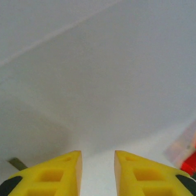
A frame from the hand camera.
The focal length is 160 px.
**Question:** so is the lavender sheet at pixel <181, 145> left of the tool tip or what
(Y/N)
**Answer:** N.

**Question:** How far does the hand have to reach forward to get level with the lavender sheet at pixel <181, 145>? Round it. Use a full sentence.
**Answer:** The lavender sheet at pixel <181, 145> lies ahead of the gripper tips, along the gripper axis, by 16 centimeters.

